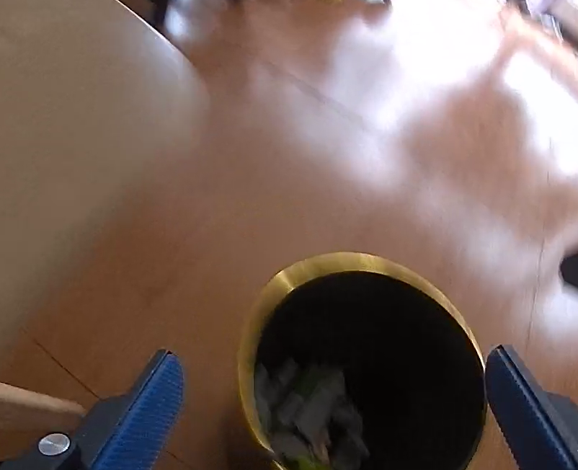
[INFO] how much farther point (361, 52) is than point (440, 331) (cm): 79.1
